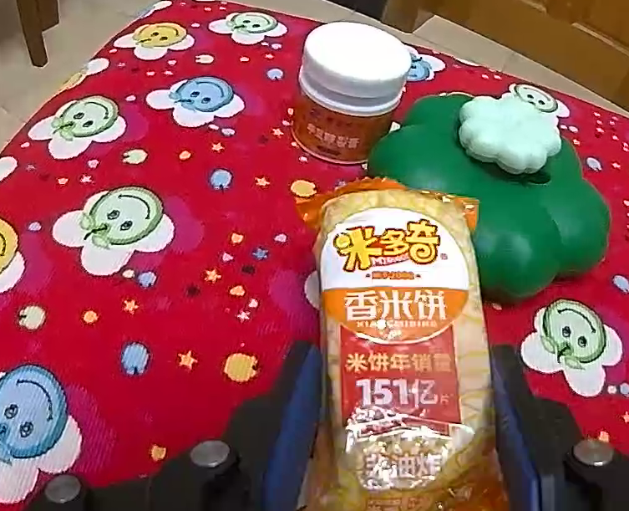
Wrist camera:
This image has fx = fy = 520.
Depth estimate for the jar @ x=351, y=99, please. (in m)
0.175
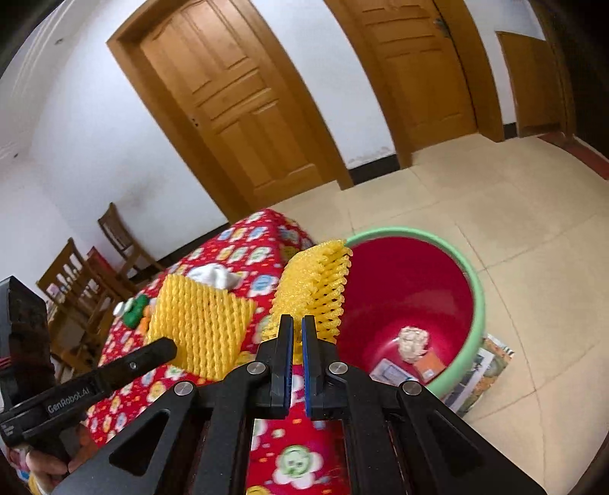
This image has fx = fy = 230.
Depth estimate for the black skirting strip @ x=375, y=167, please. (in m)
1.433
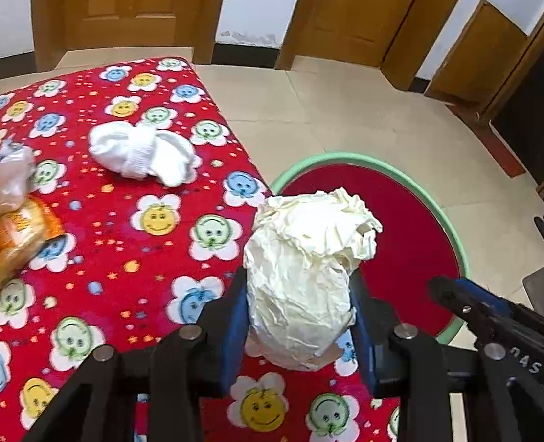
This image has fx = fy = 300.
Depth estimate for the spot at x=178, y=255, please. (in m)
0.197
